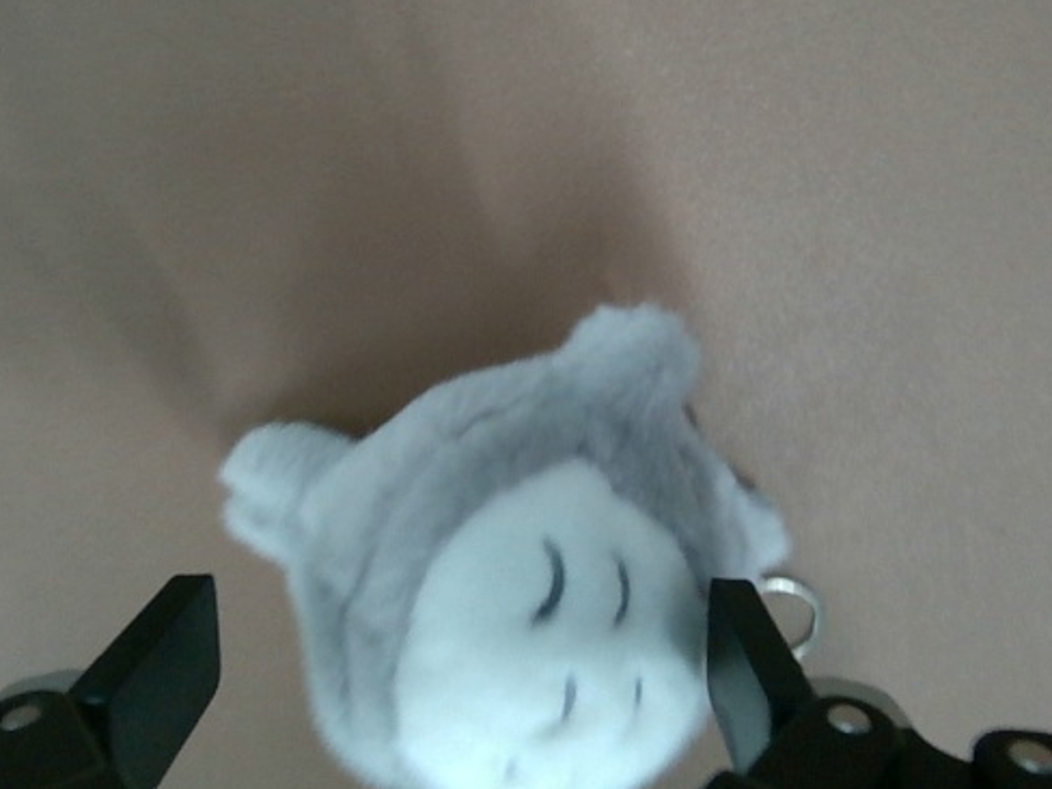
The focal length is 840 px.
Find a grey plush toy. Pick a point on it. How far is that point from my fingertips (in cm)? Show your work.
Where the fingertips would meet: pixel (463, 627), depth ≈ 16.4 cm
Grey plush toy: pixel (509, 593), depth ≈ 13.5 cm
Forward = object depth - fingertip depth = 13.5 - 16.4 = -2.9 cm
Right of the fingertips ≈ 0.9 cm
Down from the fingertips ≈ -1.7 cm
Straight-line distance = √(forward² + right² + down²) = √((-2.9)² + 0.9² + (-1.7)²) = 3.5 cm
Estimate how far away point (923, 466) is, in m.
0.190
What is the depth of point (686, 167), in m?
0.172
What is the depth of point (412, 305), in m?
0.184
